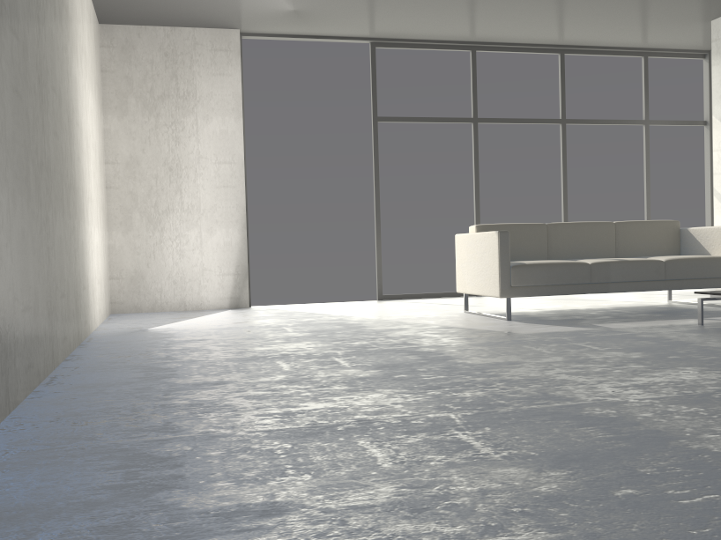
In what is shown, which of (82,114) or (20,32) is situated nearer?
(20,32)

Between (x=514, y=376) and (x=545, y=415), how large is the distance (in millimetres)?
684

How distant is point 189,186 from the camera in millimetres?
6932

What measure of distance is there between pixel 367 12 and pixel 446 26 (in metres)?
0.88

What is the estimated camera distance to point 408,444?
1948mm

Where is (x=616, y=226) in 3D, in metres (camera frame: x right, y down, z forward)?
(1.95, -0.33, 5.95)

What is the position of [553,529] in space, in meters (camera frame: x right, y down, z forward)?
(0.33, 0.44, 1.33)

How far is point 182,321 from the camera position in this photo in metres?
5.86

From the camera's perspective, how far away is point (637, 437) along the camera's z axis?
1949mm

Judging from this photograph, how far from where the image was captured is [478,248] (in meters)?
5.42

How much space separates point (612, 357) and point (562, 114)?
5.11m

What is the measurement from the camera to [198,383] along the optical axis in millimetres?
2972

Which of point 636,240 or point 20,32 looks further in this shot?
point 636,240

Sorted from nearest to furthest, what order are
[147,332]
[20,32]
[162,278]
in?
[20,32] → [147,332] → [162,278]

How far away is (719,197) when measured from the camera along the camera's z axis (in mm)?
7145

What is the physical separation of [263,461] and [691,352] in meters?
2.30

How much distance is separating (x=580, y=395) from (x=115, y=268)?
5154 millimetres

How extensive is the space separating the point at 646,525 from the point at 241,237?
5962 millimetres

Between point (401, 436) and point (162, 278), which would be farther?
point (162, 278)

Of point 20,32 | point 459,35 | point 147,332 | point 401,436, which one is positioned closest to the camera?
point 401,436

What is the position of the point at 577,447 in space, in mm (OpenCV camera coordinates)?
(520, 426, 1866)

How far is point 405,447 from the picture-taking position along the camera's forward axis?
192cm

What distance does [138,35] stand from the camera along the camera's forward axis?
681 centimetres
